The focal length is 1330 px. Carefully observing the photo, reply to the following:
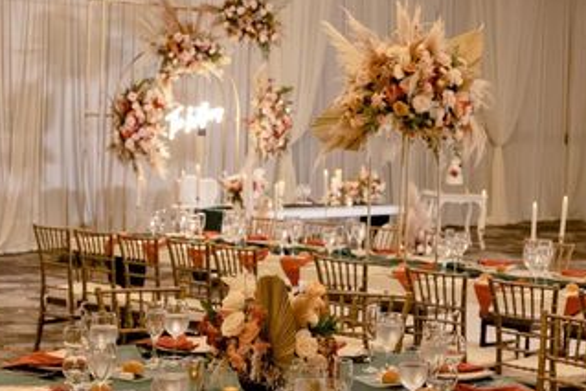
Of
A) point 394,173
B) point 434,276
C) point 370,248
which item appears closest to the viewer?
point 434,276

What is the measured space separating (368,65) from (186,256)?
2.07 m

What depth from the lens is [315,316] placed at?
379 cm

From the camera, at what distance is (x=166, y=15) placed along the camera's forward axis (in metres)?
13.1

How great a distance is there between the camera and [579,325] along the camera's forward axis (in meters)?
5.09

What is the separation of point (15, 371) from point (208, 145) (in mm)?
11312

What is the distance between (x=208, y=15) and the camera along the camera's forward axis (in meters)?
15.3

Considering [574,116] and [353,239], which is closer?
[353,239]

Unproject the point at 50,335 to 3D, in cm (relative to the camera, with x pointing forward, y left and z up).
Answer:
(913, 163, -94)

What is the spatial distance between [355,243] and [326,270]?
3.30ft

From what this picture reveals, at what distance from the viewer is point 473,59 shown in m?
6.36

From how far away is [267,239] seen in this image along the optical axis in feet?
29.1

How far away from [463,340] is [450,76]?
5.75 feet

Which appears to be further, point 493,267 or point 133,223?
point 133,223

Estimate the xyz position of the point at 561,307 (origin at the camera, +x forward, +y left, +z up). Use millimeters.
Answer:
(6528, -1327, -554)

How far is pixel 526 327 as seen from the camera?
23.5 feet

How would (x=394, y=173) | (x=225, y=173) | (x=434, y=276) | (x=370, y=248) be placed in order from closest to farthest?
(x=434, y=276), (x=370, y=248), (x=225, y=173), (x=394, y=173)

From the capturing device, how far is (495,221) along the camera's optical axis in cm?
1960

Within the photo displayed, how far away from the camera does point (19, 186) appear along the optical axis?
1388 cm

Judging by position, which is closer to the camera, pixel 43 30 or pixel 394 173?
pixel 43 30

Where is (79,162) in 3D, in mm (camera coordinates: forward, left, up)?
(14386, 2255, 348)

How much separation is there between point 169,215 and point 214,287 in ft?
2.40

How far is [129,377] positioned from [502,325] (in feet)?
11.6
